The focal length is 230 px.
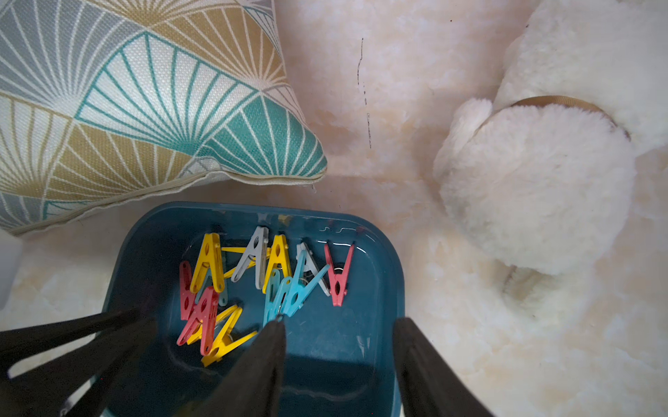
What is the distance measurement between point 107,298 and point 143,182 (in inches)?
3.94

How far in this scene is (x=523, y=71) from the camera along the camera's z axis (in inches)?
7.01

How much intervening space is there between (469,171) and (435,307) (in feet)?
0.43

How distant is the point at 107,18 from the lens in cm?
14.8

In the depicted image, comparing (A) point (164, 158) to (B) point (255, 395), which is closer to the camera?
(B) point (255, 395)

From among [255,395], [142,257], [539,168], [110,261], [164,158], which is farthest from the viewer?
[110,261]

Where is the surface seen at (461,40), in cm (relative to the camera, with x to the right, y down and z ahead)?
(15.7, -19.3, 29.2)

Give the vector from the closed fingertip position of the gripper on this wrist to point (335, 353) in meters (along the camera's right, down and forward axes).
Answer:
(-0.001, 0.083, 0.130)

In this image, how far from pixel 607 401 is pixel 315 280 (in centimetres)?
26.3

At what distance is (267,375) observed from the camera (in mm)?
74

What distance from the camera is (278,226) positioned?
0.786 feet

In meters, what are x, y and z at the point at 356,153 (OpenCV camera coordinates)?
(0.024, -0.056, 0.274)

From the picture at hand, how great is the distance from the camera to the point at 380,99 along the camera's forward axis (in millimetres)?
286

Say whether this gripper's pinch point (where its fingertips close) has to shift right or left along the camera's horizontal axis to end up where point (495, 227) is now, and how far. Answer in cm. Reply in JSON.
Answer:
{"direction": "right", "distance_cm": 10.5}

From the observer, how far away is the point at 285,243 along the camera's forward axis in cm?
24.9

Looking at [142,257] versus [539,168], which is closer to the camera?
[539,168]

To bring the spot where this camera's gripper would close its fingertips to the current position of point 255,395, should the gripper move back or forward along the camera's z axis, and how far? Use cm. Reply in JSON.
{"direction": "back", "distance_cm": 3.0}

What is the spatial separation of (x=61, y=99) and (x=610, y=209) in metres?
0.35

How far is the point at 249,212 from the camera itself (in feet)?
0.67

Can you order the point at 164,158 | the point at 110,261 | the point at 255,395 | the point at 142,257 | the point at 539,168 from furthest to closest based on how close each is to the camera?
the point at 110,261
the point at 142,257
the point at 164,158
the point at 539,168
the point at 255,395

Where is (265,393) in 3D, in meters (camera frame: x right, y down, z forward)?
(-0.022, 0.055, 0.074)

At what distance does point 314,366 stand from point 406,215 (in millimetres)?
167

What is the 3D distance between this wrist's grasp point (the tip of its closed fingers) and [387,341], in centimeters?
12.7

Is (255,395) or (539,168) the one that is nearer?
(255,395)

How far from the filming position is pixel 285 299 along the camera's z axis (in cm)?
22.6

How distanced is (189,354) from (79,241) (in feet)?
0.66

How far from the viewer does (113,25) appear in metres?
0.15
